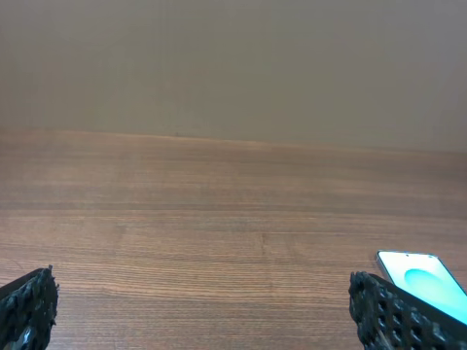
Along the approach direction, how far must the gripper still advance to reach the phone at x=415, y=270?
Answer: Roughly 7.4 in ahead of the tips.
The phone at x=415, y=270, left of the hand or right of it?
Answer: The phone at x=415, y=270? right.
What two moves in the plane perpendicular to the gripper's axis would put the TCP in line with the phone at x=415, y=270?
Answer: It's 8.8 in right and 6.6 in down in the gripper's frame.
